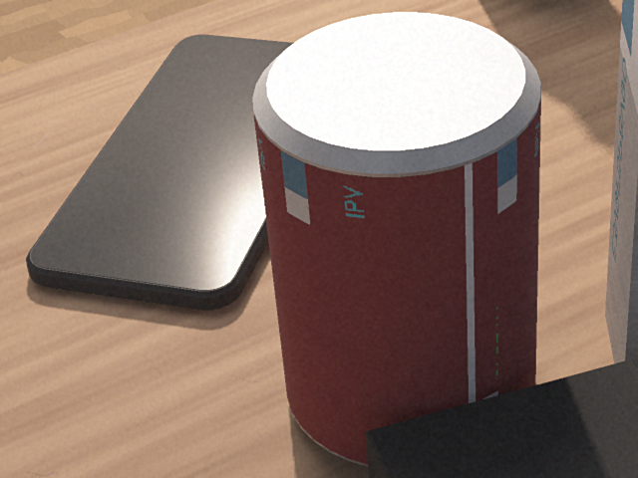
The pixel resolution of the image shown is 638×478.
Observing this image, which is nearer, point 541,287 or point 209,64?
point 541,287

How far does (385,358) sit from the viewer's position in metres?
0.400

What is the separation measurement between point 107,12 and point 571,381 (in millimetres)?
2017

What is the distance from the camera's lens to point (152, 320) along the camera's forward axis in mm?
492

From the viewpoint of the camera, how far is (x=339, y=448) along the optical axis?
1.410 ft

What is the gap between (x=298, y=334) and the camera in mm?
415

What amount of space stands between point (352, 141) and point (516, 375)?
3.72 inches

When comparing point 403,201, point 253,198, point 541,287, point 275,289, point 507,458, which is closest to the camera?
point 403,201

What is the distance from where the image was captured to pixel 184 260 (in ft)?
1.645

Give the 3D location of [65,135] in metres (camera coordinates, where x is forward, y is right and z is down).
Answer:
(0.581, -0.096, -0.039)

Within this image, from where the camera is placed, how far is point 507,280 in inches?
15.65

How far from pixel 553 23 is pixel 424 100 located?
0.255 metres

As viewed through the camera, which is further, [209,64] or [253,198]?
[209,64]

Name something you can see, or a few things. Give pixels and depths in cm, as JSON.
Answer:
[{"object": "can", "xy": [400, 220], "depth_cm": 37.2}]

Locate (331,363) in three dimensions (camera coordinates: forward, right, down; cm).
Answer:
(41.0, 0.3, 3.4)

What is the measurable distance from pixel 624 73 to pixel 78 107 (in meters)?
0.256

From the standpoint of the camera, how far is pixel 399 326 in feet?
1.289

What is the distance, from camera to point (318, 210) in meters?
0.378
